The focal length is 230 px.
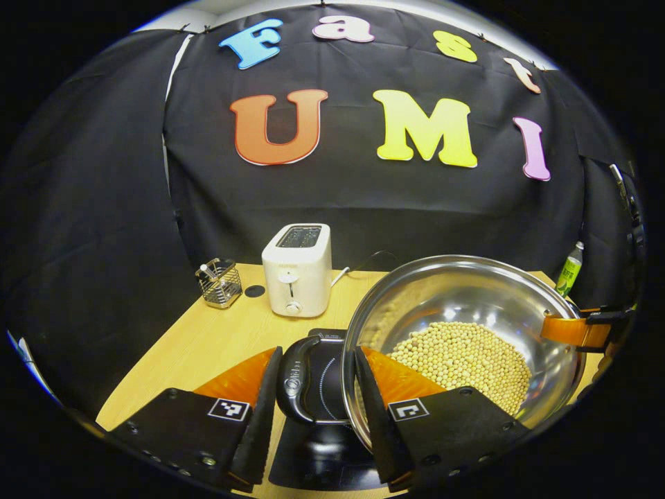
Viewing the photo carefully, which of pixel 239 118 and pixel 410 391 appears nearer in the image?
pixel 410 391

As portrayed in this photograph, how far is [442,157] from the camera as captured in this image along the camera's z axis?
0.59m

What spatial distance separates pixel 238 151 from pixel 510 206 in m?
0.93

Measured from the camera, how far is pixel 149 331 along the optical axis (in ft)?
1.72

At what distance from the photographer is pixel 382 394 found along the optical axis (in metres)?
0.08

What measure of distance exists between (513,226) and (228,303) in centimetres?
92.1

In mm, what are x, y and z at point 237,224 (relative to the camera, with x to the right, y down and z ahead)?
(-309, -95, 674)

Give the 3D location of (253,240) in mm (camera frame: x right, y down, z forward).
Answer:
(-261, -33, 697)

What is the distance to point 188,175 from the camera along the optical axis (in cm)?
59.8

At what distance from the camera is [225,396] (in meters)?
0.07

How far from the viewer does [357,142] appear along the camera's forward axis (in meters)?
0.59

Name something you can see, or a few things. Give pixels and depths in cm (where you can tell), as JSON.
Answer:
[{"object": "induction cooktop", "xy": [327, 388]}, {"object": "toaster", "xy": [297, 269], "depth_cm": 38.0}, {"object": "pot", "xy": [472, 326]}]

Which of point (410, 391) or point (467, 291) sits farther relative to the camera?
point (467, 291)

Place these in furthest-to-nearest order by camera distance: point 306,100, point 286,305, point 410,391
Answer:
point 306,100, point 286,305, point 410,391

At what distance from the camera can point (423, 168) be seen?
23.93 inches

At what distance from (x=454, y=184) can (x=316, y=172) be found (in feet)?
1.45

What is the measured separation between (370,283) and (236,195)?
0.51 metres

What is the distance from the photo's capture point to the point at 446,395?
2.55 inches
